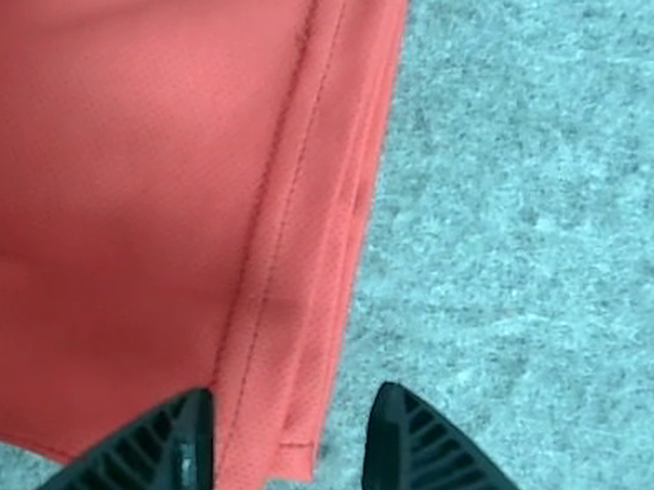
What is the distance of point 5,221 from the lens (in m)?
0.161

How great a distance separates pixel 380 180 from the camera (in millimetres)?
183

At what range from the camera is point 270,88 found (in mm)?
172

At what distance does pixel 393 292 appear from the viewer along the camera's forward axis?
0.182m

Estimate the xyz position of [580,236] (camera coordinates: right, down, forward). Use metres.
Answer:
(0.061, -0.002, 0.185)

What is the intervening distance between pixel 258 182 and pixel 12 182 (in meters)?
0.054

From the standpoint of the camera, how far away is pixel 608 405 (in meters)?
0.181

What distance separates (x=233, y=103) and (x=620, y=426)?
118 millimetres

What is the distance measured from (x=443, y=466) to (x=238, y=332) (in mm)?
68

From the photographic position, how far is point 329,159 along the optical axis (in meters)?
0.169

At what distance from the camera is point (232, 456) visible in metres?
0.158

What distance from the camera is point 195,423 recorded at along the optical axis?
0.117m

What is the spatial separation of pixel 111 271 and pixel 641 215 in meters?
0.125

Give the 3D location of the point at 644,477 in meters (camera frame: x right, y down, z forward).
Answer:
(0.074, 0.055, 0.180)

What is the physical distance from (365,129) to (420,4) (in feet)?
0.121

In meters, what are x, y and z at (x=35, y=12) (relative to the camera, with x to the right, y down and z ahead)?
(-0.066, -0.053, 0.167)

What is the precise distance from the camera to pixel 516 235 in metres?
0.184

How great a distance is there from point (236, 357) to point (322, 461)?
37 mm
